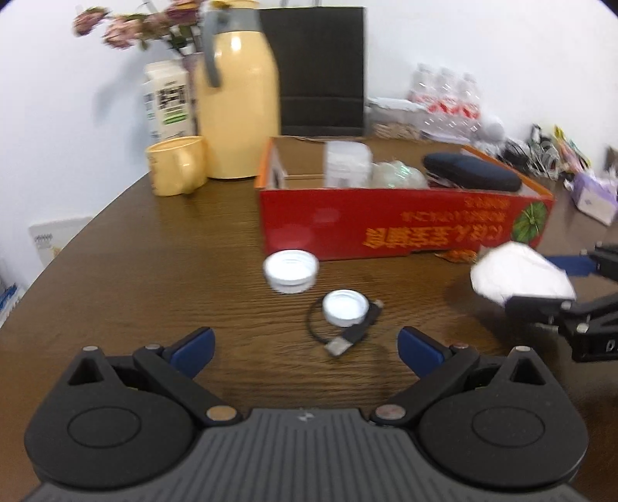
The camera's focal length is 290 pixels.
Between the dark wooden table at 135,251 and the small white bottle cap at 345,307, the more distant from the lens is the dark wooden table.
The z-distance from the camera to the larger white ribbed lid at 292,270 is 222 millimetres.
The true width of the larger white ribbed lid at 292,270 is 42 millimetres.
